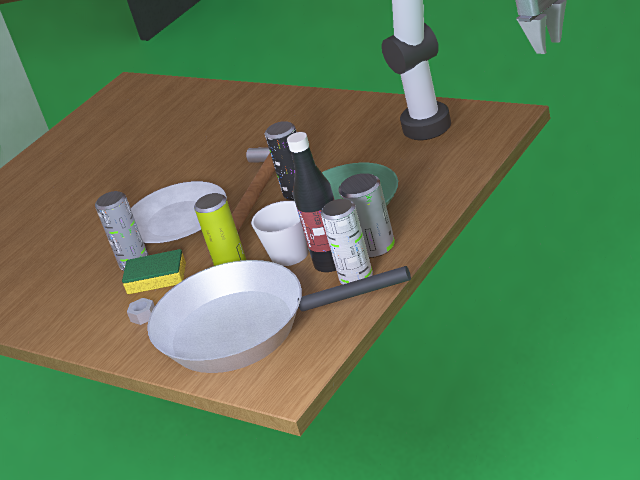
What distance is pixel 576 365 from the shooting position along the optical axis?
2.677 metres

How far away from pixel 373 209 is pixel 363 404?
3.029 ft

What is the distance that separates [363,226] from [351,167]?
0.794ft

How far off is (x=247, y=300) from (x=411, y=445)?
798 millimetres

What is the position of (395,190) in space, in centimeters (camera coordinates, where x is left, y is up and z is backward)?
(-12.4, 8.1, -203.6)

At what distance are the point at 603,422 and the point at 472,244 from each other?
740 millimetres

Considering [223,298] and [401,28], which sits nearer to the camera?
[223,298]

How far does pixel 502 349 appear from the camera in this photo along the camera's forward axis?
277.8 cm

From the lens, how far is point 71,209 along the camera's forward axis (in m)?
2.323

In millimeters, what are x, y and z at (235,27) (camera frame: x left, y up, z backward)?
(317, 796, -4648)

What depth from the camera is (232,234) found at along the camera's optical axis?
1.974 metres

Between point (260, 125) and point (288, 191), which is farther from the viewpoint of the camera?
point (260, 125)

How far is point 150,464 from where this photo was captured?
2739 mm

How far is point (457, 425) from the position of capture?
2.612m

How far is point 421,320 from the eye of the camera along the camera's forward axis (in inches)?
115.46

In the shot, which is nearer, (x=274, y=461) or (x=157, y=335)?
(x=157, y=335)

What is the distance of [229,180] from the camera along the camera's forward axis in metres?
2.272
